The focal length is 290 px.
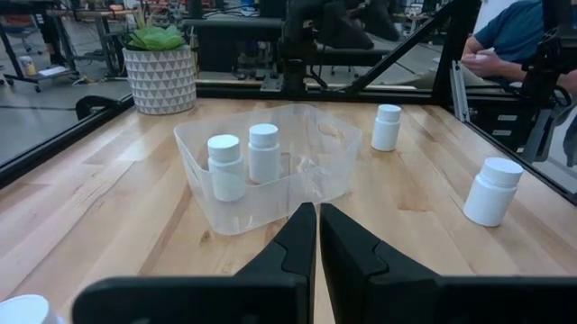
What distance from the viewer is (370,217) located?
0.33 m

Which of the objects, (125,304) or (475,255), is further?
(475,255)

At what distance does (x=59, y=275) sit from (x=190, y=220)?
122 millimetres

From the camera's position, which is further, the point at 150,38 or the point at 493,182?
the point at 150,38

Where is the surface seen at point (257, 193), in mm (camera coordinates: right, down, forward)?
(-34, 29, 299)

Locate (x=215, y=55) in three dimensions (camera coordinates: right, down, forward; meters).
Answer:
(-0.279, -0.405, 1.069)

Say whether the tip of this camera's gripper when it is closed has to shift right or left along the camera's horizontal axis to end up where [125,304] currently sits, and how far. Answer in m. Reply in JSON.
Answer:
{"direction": "left", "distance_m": 0.030}

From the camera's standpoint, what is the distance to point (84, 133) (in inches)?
20.81

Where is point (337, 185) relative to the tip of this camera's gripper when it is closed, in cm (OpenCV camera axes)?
(4.7, 0.6, 24.8)

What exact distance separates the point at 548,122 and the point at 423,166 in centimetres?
62.6

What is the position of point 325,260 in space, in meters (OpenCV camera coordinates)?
(0.011, 0.030, 0.091)

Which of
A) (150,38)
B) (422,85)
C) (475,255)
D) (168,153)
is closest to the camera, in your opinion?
(475,255)

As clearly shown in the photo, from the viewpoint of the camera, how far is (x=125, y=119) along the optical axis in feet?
1.96

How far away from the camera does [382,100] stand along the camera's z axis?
738mm

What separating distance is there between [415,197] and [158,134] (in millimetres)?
445

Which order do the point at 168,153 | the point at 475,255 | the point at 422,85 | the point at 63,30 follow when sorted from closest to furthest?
the point at 475,255 < the point at 168,153 < the point at 422,85 < the point at 63,30

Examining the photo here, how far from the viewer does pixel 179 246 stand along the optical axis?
294 millimetres

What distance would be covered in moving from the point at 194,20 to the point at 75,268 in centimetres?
98.7

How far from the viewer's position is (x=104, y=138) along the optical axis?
20.53 inches

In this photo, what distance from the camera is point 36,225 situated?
1.006ft

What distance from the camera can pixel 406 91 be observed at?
746 mm

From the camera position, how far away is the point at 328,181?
34.5 centimetres

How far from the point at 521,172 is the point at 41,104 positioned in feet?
12.24

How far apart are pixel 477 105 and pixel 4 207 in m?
0.94

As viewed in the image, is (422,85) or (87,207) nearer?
(87,207)

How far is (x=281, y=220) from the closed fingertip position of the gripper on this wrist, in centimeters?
22.5

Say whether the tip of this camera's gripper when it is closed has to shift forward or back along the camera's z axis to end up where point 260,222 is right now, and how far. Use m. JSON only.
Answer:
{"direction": "forward", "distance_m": 0.208}
